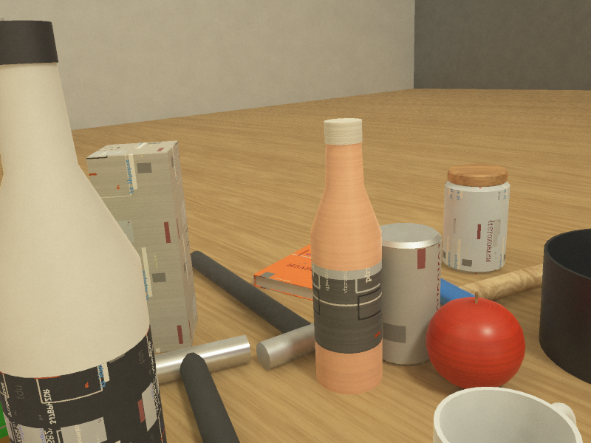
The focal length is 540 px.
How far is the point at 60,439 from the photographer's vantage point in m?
0.251

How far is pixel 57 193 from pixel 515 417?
28.2 centimetres

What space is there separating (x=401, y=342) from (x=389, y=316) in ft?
0.088

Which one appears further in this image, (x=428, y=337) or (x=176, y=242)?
(x=176, y=242)

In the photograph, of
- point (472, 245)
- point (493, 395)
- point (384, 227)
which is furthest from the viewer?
point (472, 245)

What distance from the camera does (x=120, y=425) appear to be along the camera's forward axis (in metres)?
0.262

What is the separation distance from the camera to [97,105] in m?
2.646

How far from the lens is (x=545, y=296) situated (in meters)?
0.505

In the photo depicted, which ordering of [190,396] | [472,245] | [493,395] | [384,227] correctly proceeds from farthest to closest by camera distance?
[472,245]
[384,227]
[190,396]
[493,395]

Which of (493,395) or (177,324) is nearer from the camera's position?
(493,395)

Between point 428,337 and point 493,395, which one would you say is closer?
point 493,395

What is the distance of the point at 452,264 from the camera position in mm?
710

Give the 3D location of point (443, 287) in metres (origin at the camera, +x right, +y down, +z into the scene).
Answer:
(0.167, 0.074, 0.610)

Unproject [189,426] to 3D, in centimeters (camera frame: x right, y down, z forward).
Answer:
(-8.6, 16.6, 43.7)

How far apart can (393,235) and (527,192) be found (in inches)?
27.59

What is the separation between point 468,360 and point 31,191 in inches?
13.49

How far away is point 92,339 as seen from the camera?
0.244 metres

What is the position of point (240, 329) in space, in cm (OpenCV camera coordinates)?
(-6.0, 11.8, 59.0)

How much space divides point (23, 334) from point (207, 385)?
0.233m

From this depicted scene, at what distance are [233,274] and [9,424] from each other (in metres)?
0.422

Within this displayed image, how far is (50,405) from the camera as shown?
0.246m

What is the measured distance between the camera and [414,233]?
0.492 meters

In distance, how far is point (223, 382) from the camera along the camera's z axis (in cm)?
49.5
